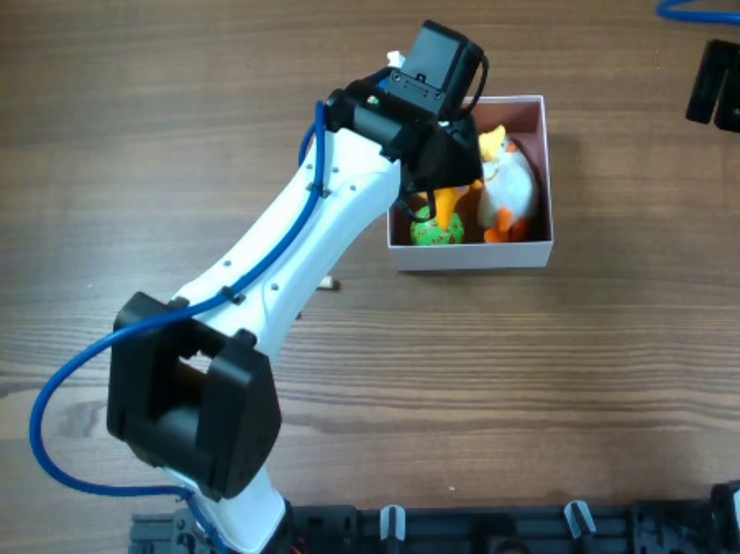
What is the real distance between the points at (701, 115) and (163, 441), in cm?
48.3
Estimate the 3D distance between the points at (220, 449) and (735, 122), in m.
0.457
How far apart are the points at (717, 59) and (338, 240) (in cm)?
34.4
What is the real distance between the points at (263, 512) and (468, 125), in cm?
39.7
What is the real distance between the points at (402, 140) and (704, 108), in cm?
26.7
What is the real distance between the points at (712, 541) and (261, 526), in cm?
42.0
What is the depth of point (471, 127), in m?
0.722
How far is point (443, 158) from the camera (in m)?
0.673
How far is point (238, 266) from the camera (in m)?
0.464
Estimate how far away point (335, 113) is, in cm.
54.2
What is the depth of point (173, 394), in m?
0.471
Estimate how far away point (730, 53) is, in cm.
61.0
